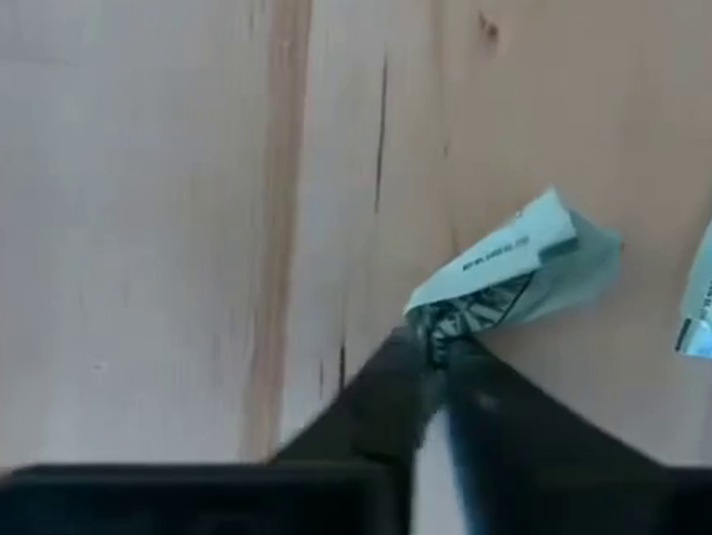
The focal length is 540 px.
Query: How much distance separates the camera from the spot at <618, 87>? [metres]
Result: roughly 0.097 meters
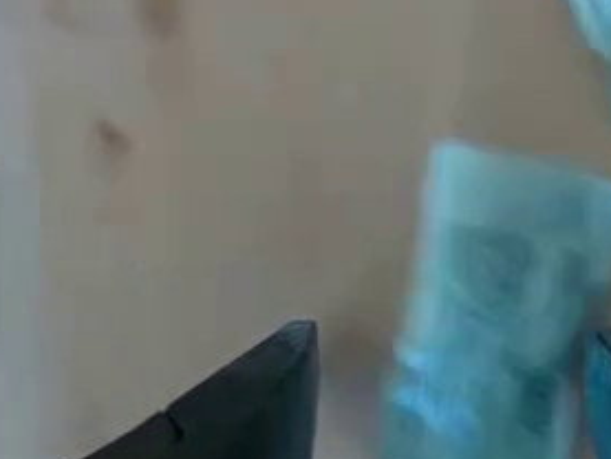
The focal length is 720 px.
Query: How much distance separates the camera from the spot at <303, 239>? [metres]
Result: roughly 0.112 meters
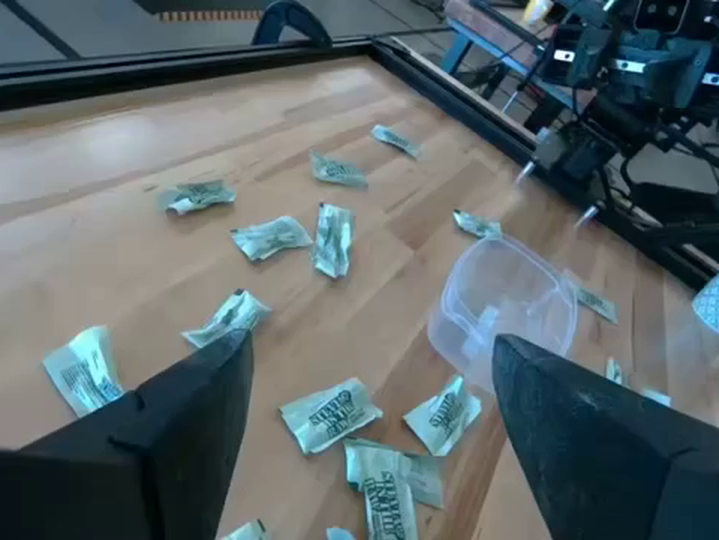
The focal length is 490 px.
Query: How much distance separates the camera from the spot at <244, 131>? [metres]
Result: roughly 0.450 meters
